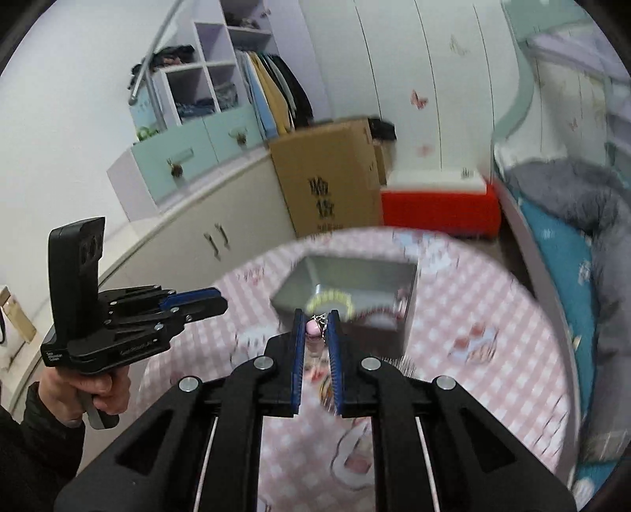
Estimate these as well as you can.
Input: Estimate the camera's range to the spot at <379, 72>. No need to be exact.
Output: About 47 in
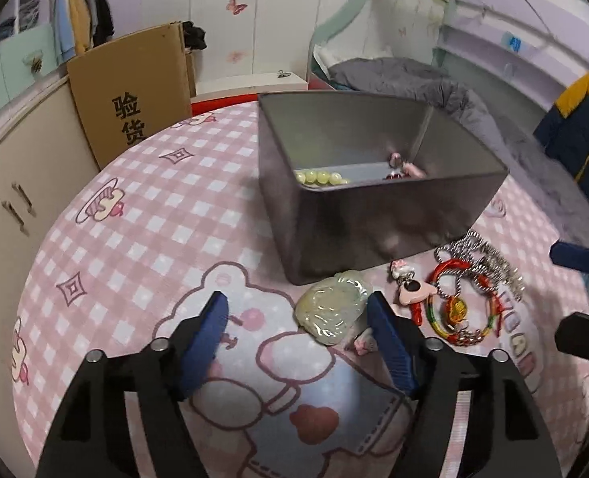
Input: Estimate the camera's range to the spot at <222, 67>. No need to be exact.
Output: About 48 in
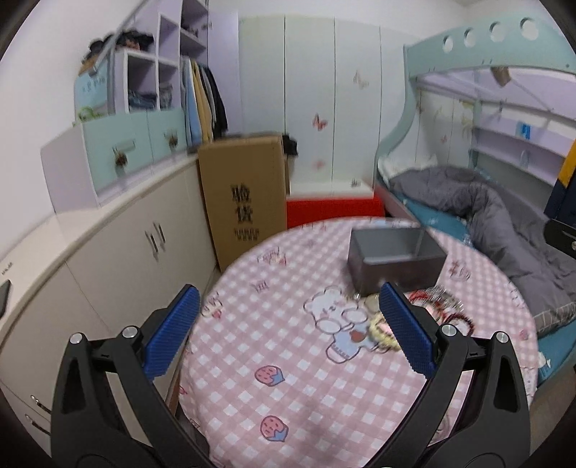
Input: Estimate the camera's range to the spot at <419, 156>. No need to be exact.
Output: About 68 in
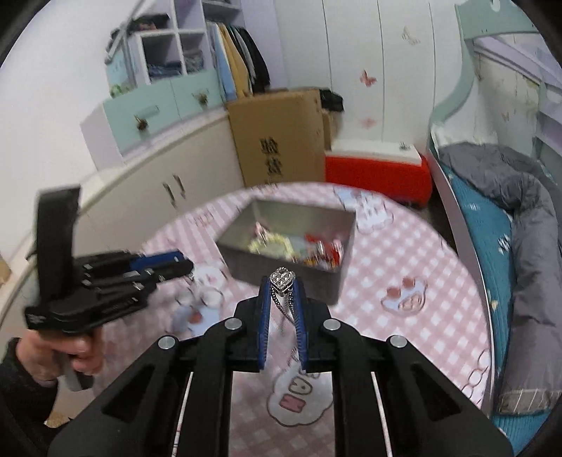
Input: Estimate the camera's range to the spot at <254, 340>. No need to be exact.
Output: About 3 in
